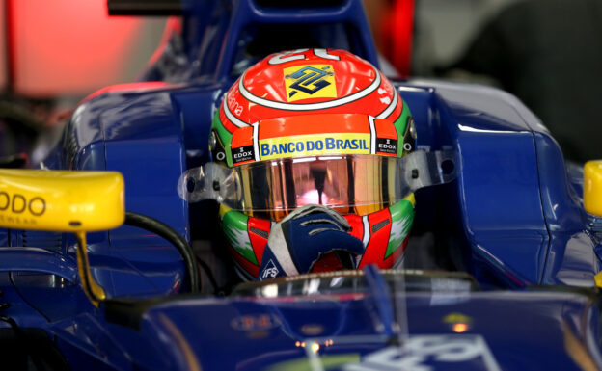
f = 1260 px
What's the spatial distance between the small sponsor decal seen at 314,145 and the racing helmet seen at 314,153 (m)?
0.010 metres
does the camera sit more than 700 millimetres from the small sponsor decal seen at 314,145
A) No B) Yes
B
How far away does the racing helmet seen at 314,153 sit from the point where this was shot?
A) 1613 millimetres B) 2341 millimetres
A
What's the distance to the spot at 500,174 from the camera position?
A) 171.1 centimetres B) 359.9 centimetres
A
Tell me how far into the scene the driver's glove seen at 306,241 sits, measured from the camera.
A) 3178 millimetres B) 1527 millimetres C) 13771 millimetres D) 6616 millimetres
B
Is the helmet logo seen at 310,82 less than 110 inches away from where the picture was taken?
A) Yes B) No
A
